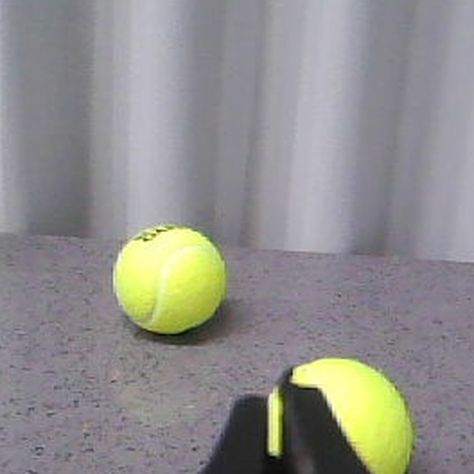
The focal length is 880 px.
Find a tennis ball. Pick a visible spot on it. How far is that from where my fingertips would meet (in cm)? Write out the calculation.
Where the fingertips would meet: at (286, 457), depth ≈ 11.7 cm
Tennis ball: at (167, 270), depth ≈ 51.4 cm
Ahead = object depth − fingertip depth = 51.4 − 11.7 = 39.7 cm
Right of the fingertips ≈ -5.9 cm
Down from the fingertips ≈ 0.1 cm
Total distance = √(ahead² + right² + down²) = √(39.7² + (-5.9)² + 0.1²) = 40.1 cm
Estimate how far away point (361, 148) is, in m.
0.677
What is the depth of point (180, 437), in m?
0.444
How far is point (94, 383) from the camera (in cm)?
48.6
